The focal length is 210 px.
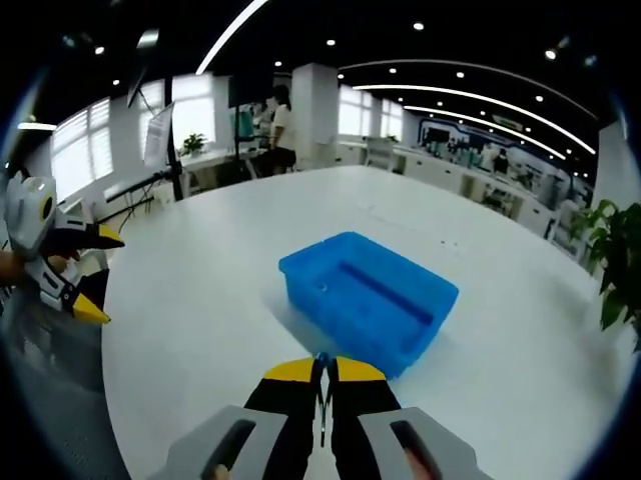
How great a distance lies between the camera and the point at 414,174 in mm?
2372

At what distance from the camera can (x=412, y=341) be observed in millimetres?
199

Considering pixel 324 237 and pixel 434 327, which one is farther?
pixel 324 237

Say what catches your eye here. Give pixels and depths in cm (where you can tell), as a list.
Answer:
- tweezers (323, 405)
- container (366, 300): 25.0 cm

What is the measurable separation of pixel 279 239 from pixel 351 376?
31.2 cm

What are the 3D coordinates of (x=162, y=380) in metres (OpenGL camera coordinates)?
(-0.159, -0.122, -0.138)

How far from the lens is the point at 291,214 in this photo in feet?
1.52

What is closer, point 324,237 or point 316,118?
point 324,237

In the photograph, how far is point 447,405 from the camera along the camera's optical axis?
13.5 centimetres

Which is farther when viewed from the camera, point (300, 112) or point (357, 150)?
point (300, 112)

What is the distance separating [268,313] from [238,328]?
0.129 ft

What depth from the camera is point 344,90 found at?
4.13 metres

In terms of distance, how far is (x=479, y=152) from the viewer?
3656mm

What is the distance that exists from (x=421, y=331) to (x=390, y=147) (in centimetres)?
290.2

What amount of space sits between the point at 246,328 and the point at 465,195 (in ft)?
9.68

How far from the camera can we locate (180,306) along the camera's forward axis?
0.22 metres

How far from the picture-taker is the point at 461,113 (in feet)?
12.00

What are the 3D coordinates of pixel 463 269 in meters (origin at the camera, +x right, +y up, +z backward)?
(0.246, -0.021, -0.314)
